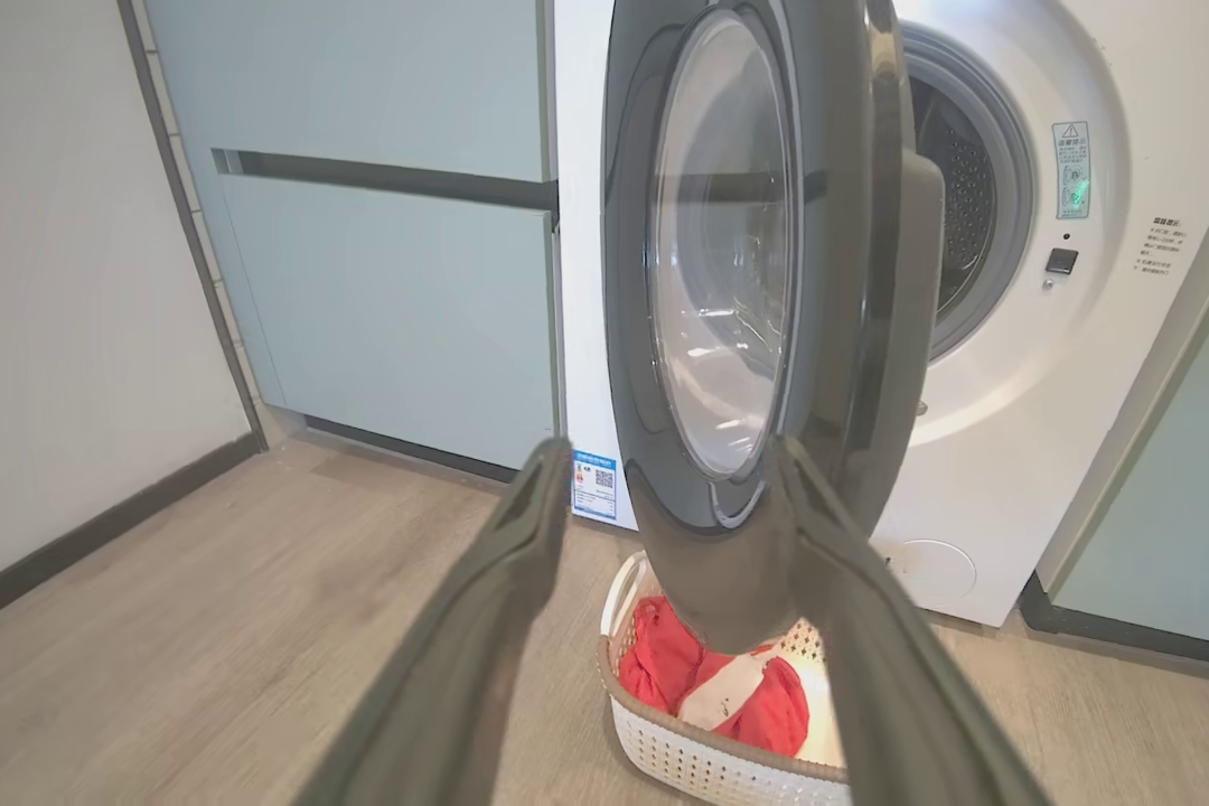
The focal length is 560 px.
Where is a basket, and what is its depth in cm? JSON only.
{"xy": [730, 774], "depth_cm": 45.1}
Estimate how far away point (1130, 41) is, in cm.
39.8
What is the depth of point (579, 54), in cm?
53.1
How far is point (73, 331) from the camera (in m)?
0.685
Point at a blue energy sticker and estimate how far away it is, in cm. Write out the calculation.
Position in the image: (1069, 132)
Edge pixels: (1070, 122), (1075, 219)
Size in pixels = sqrt((1075 - 1070)^2 + (219 - 122)^2) = 97 px
True size: about 8.0 cm
Depth = focal length * true size / size in pixels = 560 * 8.0 / 97 = 46.2 cm
